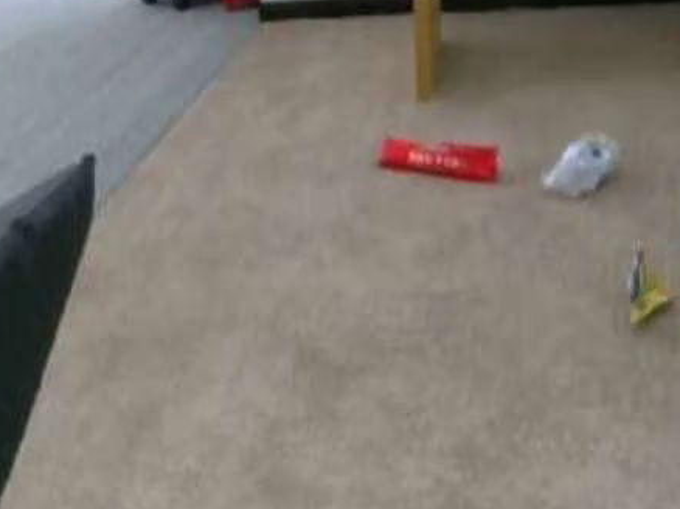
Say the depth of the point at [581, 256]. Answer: Roughly 3.6 ft.
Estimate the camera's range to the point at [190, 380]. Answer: Roughly 3.2 ft.
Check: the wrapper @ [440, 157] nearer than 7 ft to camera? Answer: Yep.
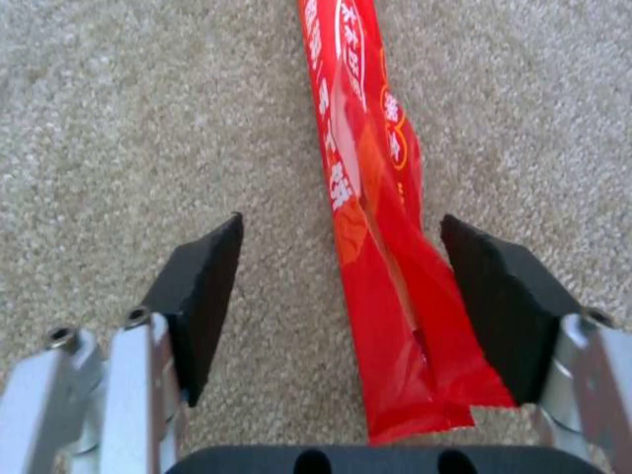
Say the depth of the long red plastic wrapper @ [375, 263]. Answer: Roughly 0.4 ft.
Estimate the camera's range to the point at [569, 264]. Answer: Roughly 0.5 ft.
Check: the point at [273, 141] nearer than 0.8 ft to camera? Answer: Yep.
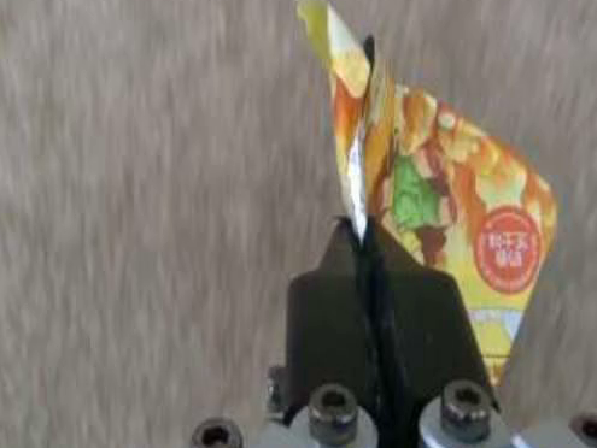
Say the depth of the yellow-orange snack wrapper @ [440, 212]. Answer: Roughly 0.5 ft.
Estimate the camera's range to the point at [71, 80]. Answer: Roughly 0.6 ft.
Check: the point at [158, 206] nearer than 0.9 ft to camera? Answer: Yep.
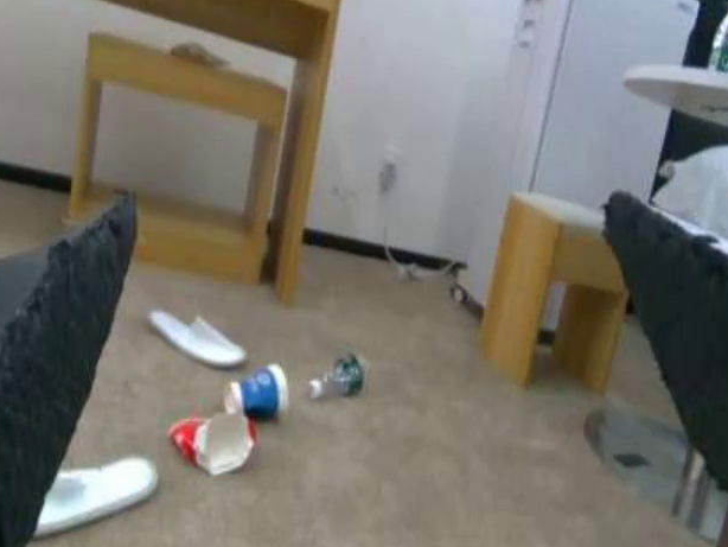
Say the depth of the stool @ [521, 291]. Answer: Roughly 5.7 ft.
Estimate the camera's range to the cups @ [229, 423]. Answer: Roughly 3.3 ft.
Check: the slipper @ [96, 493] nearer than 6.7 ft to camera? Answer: Yep.
